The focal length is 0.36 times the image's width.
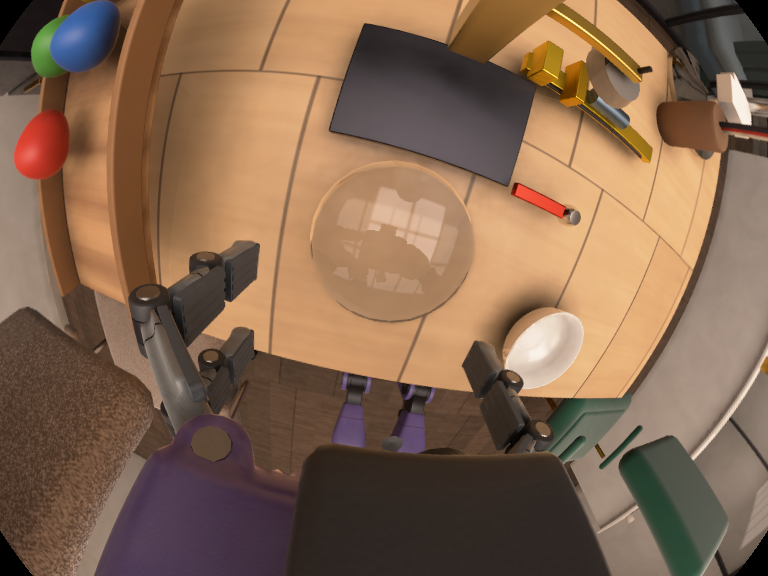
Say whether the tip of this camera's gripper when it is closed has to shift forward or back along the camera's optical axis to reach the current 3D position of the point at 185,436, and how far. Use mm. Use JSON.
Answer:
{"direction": "back", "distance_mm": 118}

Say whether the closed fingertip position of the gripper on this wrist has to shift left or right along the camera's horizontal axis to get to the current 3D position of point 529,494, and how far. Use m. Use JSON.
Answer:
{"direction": "right", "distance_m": 0.026}

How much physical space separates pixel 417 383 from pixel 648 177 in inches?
18.57

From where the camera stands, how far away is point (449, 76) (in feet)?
0.636

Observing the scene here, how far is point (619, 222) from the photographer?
27.5cm

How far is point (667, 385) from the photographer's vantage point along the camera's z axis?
1405 mm

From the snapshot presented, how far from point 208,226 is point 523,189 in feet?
1.112

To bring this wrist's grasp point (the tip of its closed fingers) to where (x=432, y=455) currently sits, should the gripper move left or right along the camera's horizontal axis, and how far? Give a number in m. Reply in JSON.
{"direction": "right", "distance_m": 0.016}

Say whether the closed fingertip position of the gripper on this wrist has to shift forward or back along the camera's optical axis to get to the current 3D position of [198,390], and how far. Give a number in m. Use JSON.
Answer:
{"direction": "back", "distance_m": 0.106}

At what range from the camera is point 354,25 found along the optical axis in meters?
0.186

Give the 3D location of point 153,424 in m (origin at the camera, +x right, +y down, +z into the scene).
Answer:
(-2.213, 1.311, 1.731)

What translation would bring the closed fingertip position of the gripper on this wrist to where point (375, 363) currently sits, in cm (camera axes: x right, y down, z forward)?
(0.0, 7.4, 19.8)

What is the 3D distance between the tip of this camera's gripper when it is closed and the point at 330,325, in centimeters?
18.2

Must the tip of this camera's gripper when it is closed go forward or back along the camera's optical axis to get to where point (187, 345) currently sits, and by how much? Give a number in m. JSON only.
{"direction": "back", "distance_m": 0.075}

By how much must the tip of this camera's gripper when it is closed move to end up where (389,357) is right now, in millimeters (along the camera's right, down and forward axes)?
(18, 65, 195)

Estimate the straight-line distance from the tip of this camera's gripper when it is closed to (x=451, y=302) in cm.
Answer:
18.8

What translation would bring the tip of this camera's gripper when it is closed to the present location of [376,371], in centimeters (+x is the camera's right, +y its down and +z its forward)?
(0.1, 8.7, 20.4)

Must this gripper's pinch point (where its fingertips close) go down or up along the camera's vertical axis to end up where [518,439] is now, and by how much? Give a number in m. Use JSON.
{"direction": "down", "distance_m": 0.042}

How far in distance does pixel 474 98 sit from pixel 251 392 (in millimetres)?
1771

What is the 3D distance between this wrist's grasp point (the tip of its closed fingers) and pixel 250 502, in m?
0.125
